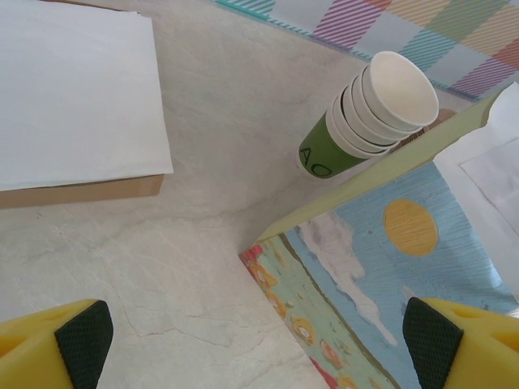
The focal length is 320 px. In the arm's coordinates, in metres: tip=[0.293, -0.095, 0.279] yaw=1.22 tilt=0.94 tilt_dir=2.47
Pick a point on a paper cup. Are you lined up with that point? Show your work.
Paper cup: pixel (401, 96)
Spot straight below the gripper: (152, 330)
Error right in the picture ≈ 0.200 m
Error up in the picture ≈ 0.219 m
Picture right, in the arm's axes = (cos(yaw), sin(yaw)) = (cos(1.22), sin(1.22)) = (0.344, 0.939)
Picture up, in the arm's axes = (-sin(yaw), cos(yaw)) = (-0.939, 0.344)
Move = error right × picture right + error up × picture up = 0.200 × (0.344, 0.939) + 0.219 × (-0.939, 0.344) = (-0.137, 0.263) m
Target = tip + move = (0.293, -0.095) + (-0.137, 0.263) = (0.156, 0.168) m
Distance to move = √((-0.137)² + 0.263²) = 0.297 m
Lined up (within 0.02 m)? 0.297 ≥ 0.02, so no
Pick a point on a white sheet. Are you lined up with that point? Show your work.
White sheet: pixel (82, 117)
Spot straight below the gripper: (152, 330)
Error right in the picture ≈ -0.094 m
Error up in the picture ≈ 0.183 m
Picture right, in the arm's axes = (cos(yaw), sin(yaw)) = (cos(1.22), sin(1.22)) = (0.344, 0.939)
Picture up, in the arm's axes = (-sin(yaw), cos(yaw)) = (-0.939, 0.344)
Move = error right × picture right + error up × picture up = -0.094 × (0.344, 0.939) + 0.183 × (-0.939, 0.344) = (-0.204, -0.025) m
Target = tip + move = (0.293, -0.095) + (-0.204, -0.025) = (0.089, -0.120) m
Distance to move = √((-0.204)² + (-0.025)²) = 0.206 m
Lined up (within 0.02 m)? 0.206 ≥ 0.02, so no
